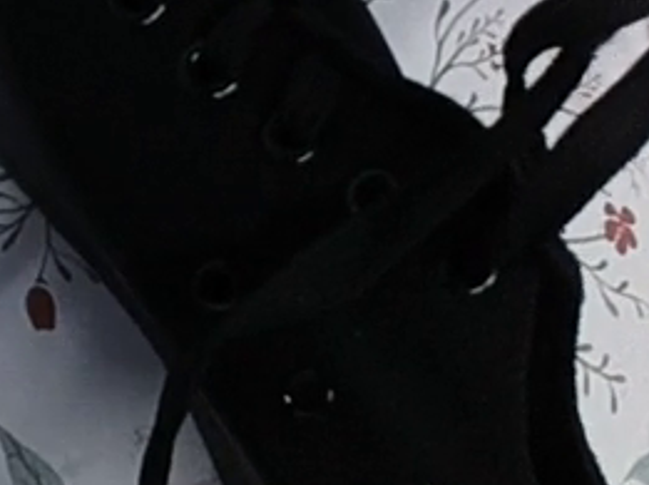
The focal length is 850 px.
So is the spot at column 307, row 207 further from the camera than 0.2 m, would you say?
No.

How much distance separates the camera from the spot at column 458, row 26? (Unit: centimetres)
Close to 24.0 cm.

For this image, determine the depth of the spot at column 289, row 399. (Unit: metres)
The camera is 0.125 m from the spot at column 289, row 399.

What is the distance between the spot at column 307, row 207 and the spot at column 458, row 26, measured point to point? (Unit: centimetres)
Close to 13.3 cm.

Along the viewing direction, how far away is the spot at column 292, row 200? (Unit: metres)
That's 0.128 m.

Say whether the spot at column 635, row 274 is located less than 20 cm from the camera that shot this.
No.

